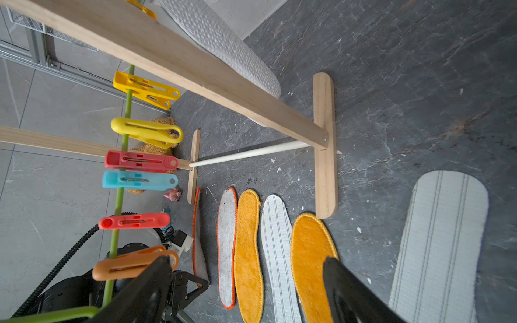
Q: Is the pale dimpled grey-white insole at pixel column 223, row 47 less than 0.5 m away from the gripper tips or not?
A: Yes.
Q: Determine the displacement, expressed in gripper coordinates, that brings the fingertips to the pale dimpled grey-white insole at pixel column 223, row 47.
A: Left: 0.039 m / up: 0.109 m / forward: 0.237 m.
